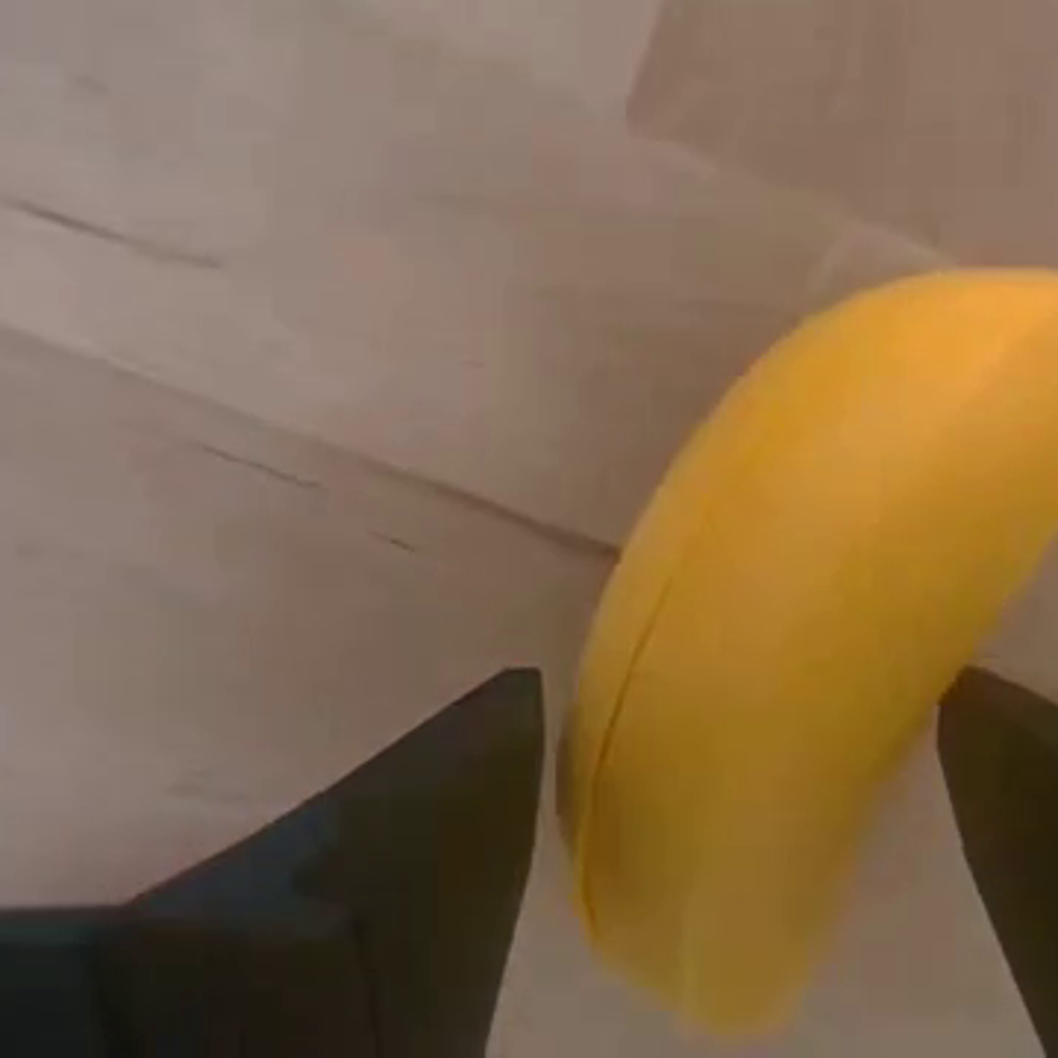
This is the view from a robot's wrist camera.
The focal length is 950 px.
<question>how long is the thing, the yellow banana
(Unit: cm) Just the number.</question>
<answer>8.7</answer>
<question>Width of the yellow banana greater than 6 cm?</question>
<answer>No</answer>
